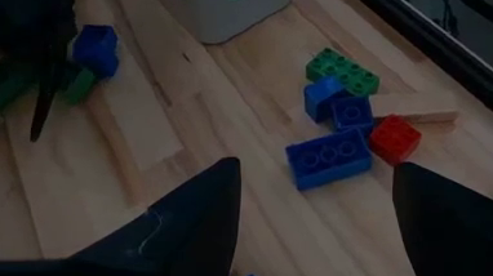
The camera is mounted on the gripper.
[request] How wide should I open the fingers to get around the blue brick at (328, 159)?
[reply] Around 3.6 centimetres.
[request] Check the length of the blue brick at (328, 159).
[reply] Around 6.4 centimetres.
